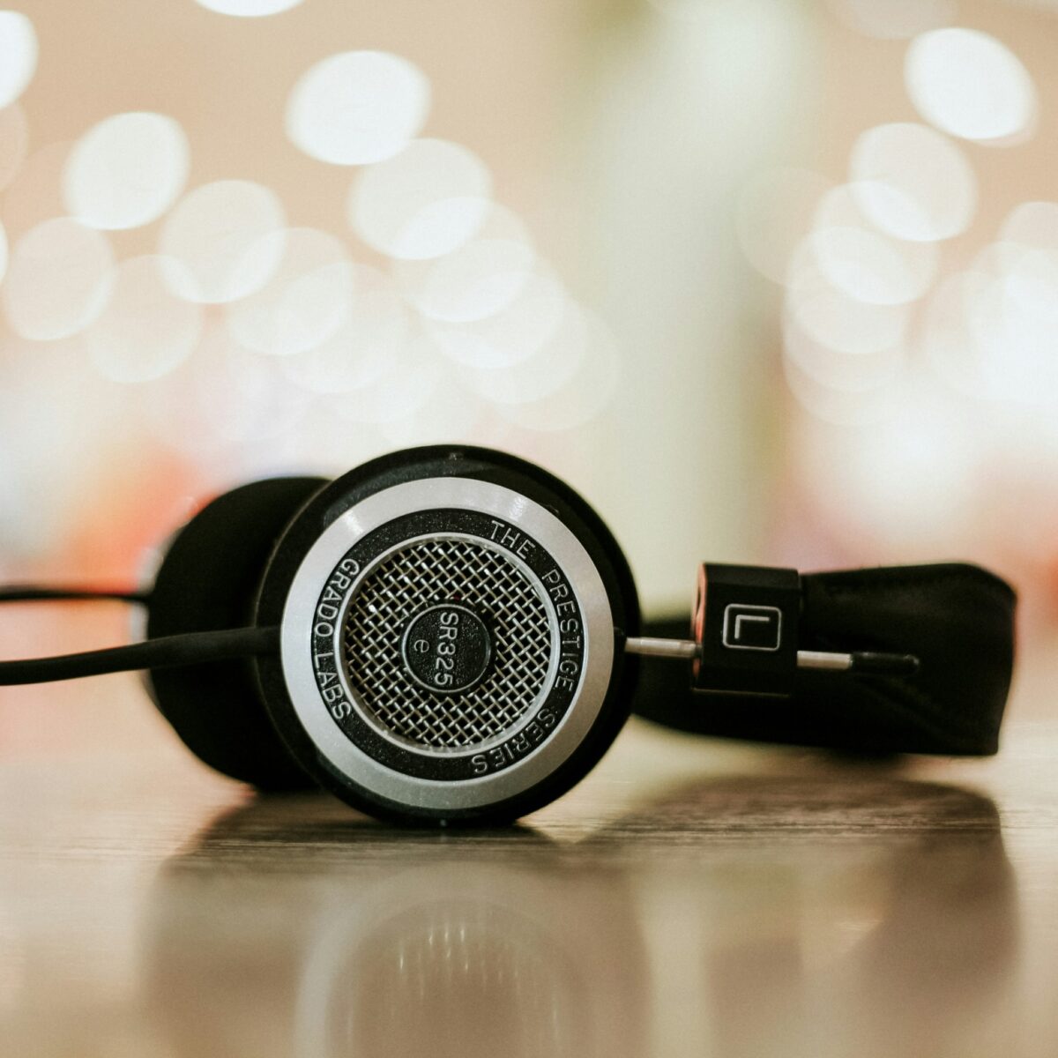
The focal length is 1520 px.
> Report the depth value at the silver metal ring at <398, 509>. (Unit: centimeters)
27.8cm
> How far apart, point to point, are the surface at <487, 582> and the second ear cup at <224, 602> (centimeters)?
6.6cm
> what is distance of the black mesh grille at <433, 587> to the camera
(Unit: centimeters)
27.9cm
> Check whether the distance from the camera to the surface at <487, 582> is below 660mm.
yes
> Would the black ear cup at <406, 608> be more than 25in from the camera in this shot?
no
